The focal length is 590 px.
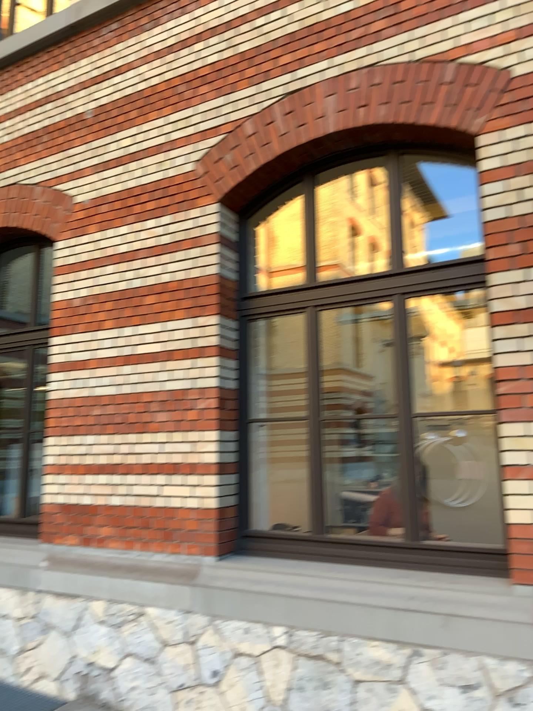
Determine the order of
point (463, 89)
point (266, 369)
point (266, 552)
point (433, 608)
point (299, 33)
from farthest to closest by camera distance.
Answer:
point (266, 369)
point (299, 33)
point (266, 552)
point (463, 89)
point (433, 608)

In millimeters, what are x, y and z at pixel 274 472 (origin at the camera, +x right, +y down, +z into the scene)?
(70, 910, 4309)

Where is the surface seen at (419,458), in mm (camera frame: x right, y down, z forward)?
(1080, 775, 4129)

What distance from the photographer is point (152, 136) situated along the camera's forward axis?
4.48 metres

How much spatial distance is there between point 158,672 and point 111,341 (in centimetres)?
222

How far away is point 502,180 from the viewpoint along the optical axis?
3.17 meters

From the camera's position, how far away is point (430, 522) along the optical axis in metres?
3.86

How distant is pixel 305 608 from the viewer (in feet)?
10.6

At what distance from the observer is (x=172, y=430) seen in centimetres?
397

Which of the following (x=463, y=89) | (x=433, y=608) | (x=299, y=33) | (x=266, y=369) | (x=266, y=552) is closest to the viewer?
(x=433, y=608)

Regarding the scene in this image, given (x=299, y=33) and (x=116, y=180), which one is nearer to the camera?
(x=299, y=33)

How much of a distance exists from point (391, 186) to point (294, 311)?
102cm

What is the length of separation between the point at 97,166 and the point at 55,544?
2918mm

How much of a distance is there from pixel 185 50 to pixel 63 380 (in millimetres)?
2681

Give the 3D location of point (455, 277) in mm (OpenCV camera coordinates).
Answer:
(1112, -410, 3443)

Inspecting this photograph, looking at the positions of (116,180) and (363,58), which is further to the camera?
(116,180)

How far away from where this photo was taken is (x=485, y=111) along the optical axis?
3229 mm

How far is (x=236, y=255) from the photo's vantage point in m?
4.05

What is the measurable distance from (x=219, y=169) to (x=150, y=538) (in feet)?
8.42

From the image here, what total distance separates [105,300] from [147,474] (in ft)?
4.46

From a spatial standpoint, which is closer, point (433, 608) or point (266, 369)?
point (433, 608)

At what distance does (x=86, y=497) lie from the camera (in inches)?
168

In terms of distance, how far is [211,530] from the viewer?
372cm
